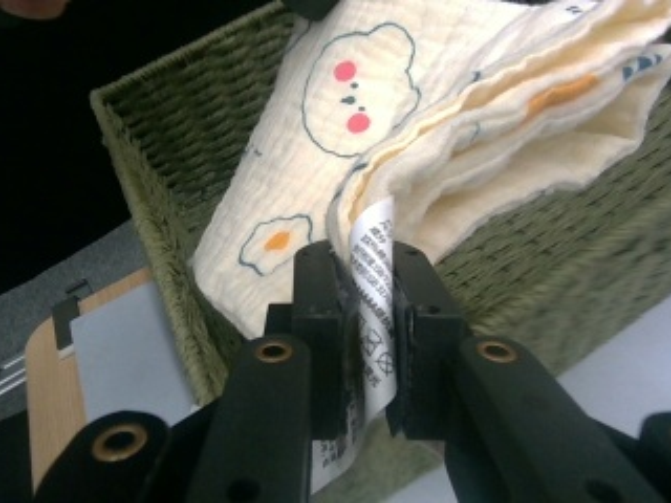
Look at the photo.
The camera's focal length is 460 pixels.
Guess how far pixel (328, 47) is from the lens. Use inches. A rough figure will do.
That's 7 inches.
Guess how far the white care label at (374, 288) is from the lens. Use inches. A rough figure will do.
That's 3 inches.
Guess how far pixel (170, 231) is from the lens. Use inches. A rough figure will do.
That's 10 inches.
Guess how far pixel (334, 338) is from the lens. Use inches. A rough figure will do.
That's 3 inches.
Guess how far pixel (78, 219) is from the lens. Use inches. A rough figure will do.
That's 42 inches.
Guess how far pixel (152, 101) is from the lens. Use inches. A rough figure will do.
That's 12 inches.
